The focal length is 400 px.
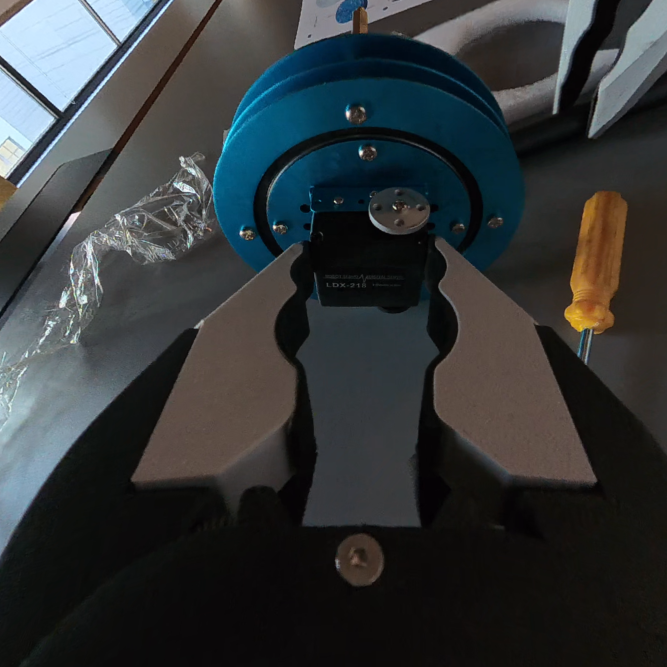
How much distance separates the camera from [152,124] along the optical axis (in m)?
0.47

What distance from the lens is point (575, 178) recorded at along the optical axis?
0.19 metres

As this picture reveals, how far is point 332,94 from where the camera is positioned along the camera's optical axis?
0.11m

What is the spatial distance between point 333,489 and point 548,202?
17.5cm

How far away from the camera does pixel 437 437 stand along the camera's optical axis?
7.2 centimetres

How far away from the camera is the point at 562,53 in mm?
188

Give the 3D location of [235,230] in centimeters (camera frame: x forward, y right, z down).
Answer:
(15.9, -3.7, -4.2)

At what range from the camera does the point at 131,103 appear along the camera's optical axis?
1.768 ft

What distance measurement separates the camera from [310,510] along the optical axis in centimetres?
18.2

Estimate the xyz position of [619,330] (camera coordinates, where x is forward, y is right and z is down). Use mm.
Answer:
(155, 118, -2)

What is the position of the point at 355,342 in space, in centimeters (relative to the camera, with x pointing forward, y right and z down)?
(20.9, 1.4, 0.3)

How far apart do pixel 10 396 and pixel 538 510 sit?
34.5 cm

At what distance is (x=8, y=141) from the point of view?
10.835ft

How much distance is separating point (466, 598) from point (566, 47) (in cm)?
25.4

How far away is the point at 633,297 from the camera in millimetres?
157

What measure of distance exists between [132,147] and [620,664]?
1.803ft

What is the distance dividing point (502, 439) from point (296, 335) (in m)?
0.06
